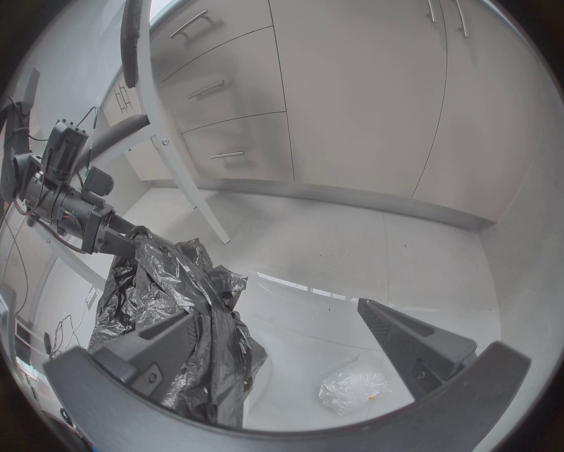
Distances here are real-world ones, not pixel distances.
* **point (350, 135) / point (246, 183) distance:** 47.0 cm
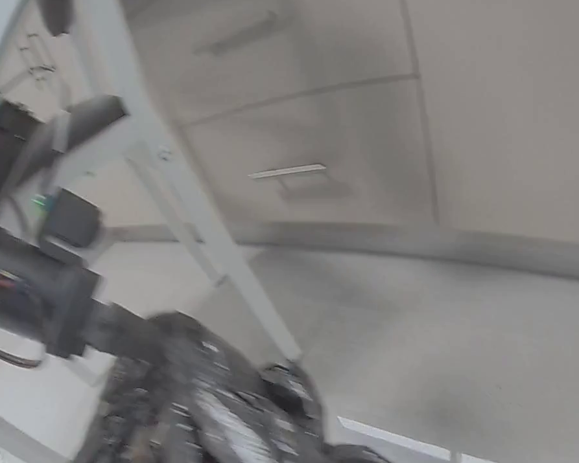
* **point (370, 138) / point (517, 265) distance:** 32.7 cm
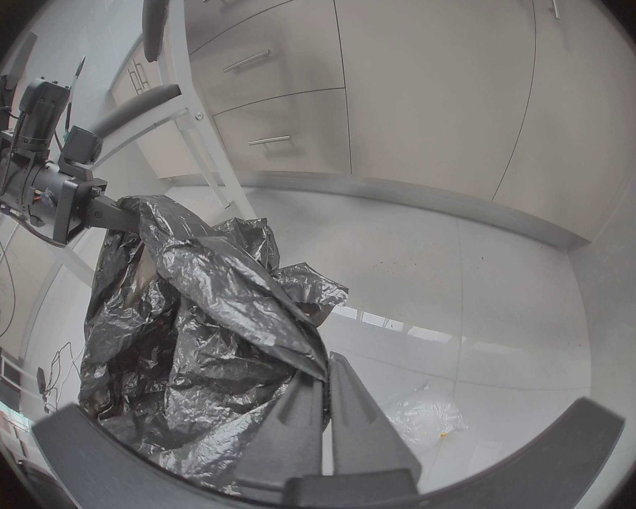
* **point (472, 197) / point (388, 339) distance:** 44.2 cm
